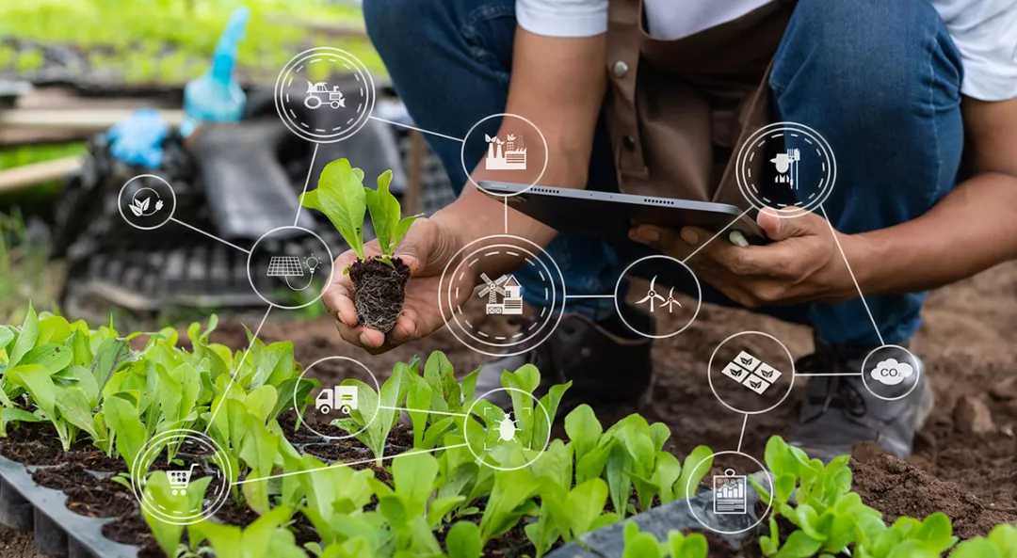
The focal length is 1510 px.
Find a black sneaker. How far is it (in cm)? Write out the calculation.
Position in the image: (583, 364)
Edges: (477, 378), (648, 356)
Span in pixels = √((648 − 477)² + (378 − 356)²) = 172 px
Real span ≈ 18.0 cm
Distance from the camera = focal length × real span / span in pixels = 1510 × 18.0 / 172 = 158.0 cm
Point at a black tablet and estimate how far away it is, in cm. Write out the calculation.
Position in the image: (619, 212)
Edges: (482, 189), (765, 233)
Span in pixels = √((765 − 482)² + (233 − 189)²) = 286 px
Real span ≈ 22.4 cm
Distance from the camera = focal length × real span / span in pixels = 1510 × 22.4 / 286 = 118.3 cm
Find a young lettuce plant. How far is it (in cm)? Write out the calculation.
Position in the image: (388, 230)
Edges: (341, 159), (392, 327)
Span in pixels = √((392 − 341)² + (327 − 159)²) = 176 px
Real span ≈ 13.2 cm
Distance from the camera = focal length × real span / span in pixels = 1510 × 13.2 / 176 = 113.2 cm
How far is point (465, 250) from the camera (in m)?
1.254
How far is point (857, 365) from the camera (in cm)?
149.1
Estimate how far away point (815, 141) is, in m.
1.383
